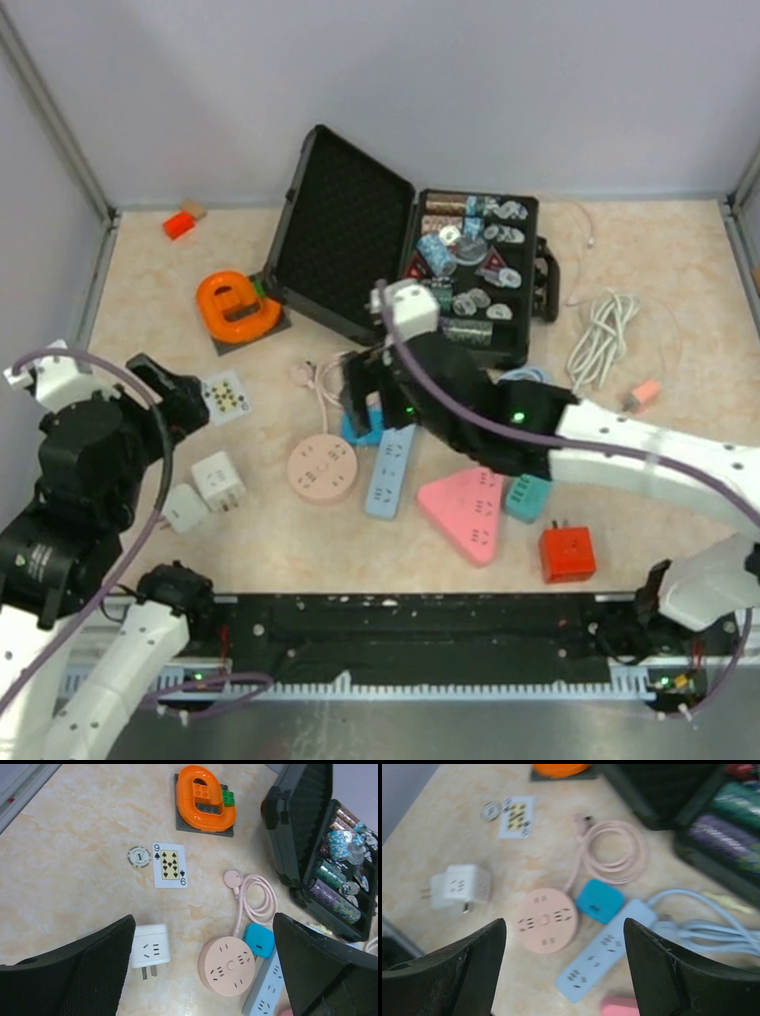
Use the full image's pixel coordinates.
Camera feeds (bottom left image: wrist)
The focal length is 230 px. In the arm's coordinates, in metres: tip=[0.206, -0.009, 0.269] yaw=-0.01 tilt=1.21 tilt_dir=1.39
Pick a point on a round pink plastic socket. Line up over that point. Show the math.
Round pink plastic socket: at (226, 965)
Spot straight below the gripper: (147, 941)
Offset right in the picture ≈ 0.142 m
Offset up in the picture ≈ -0.033 m
Picture right, in the arm's axes = (cos(yaw), sin(yaw)) = (cos(-0.01), sin(-0.01)) = (1.000, -0.010)
Picture up, in the arm's axes = (-sin(yaw), cos(yaw)) = (0.010, 1.000)
Move = offset right × picture right + offset up × picture up = 0.142 × (1.000, -0.010) + (-0.033) × (0.010, 1.000) = (0.142, -0.034) m
Goal = tip + move = (0.206, -0.009) + (0.142, -0.034) = (0.348, -0.043) m
Distance to move = √(0.142² + (-0.034)²) = 0.146 m
Lined up already (within 0.02 m)? 0.146 ≥ 0.02, so no
